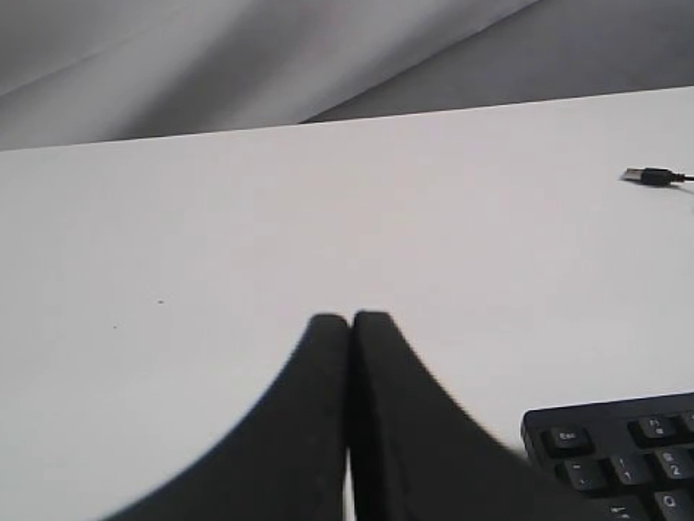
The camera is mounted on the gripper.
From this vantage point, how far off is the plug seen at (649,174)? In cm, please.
54.5 cm
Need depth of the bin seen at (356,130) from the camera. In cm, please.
not found
